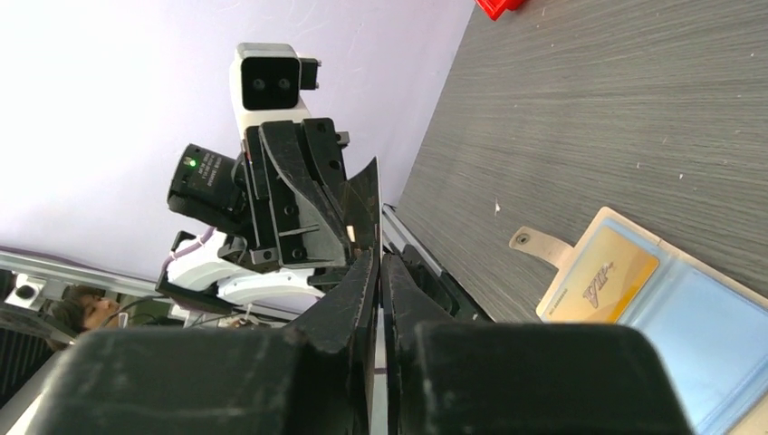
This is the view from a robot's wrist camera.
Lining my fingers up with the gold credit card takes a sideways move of 15.8 centimetres right.
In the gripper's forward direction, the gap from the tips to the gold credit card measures 6.1 centimetres.
